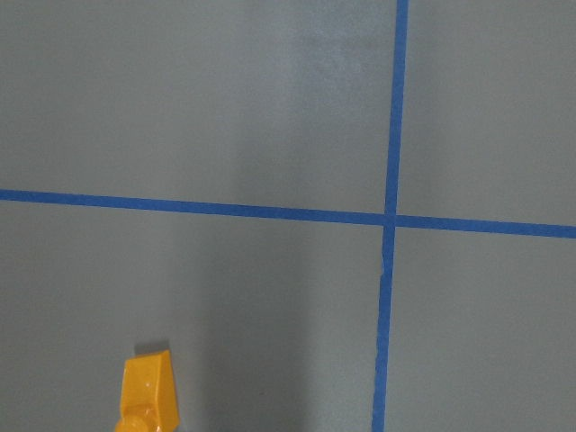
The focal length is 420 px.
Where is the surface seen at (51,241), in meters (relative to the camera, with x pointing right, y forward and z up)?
(-0.214, 0.376, -0.024)

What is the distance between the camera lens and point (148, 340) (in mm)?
360

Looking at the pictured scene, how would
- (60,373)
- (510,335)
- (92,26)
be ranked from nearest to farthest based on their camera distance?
(510,335) → (60,373) → (92,26)

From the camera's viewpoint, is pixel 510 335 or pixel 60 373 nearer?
pixel 510 335

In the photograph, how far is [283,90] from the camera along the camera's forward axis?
368 millimetres

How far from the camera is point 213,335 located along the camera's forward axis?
1.168 ft

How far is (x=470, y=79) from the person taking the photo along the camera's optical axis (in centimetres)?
35.5

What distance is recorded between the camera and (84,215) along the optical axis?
375mm

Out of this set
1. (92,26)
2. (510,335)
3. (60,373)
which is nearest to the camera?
(510,335)

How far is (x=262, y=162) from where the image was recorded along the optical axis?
1.197 feet

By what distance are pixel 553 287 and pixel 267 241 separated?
236 millimetres

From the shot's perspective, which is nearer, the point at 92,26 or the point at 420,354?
the point at 420,354

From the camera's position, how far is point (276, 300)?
35.4 centimetres

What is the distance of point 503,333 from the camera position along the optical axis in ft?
1.102

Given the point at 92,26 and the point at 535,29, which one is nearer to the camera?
the point at 535,29

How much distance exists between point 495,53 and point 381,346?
266 millimetres

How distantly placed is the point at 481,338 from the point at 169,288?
0.864 ft

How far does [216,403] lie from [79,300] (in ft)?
0.495

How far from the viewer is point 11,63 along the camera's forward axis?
394 millimetres

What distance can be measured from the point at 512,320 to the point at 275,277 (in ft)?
0.642

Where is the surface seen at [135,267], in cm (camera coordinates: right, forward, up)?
(-13.5, 36.7, -4.7)

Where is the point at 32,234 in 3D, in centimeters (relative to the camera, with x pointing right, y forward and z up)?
(-23.3, 37.8, -1.8)

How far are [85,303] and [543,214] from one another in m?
0.397
